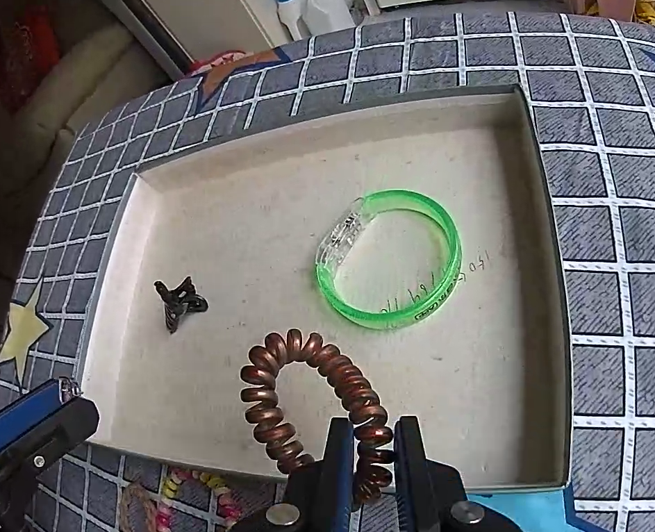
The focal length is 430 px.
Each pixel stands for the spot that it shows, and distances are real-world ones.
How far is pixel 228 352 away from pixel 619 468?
218 millimetres

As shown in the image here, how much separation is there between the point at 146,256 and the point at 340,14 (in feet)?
3.771

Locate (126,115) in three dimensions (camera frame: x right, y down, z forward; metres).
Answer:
(-0.240, -0.184, 0.448)

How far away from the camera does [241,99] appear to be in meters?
0.356

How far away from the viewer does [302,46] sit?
35.3 centimetres

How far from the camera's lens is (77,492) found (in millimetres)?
257

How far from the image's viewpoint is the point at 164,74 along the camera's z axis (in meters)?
1.310

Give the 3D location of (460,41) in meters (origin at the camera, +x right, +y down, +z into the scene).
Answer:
(0.097, -0.178, 0.289)

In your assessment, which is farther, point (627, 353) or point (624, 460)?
point (627, 353)

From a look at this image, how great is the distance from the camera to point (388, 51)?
12.21 inches

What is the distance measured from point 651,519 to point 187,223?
342 mm

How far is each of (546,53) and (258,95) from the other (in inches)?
9.24

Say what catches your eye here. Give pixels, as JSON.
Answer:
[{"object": "coil tie", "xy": [305, 398]}]

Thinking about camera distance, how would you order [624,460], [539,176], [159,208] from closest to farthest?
[624,460], [539,176], [159,208]

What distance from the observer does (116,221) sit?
303 mm

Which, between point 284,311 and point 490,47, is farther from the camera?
point 490,47

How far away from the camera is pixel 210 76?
397mm

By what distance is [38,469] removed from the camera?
0.127 meters
